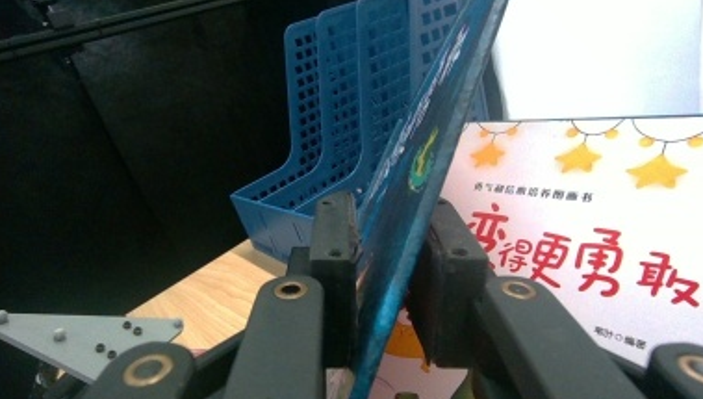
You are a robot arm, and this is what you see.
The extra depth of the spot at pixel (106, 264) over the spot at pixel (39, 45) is 16.9 cm.
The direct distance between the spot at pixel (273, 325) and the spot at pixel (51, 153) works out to 124.2 cm.
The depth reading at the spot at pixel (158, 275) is 123.8 cm.
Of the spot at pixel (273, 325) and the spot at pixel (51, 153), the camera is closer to the spot at pixel (273, 325).
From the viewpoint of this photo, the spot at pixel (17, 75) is 97.2 cm away.
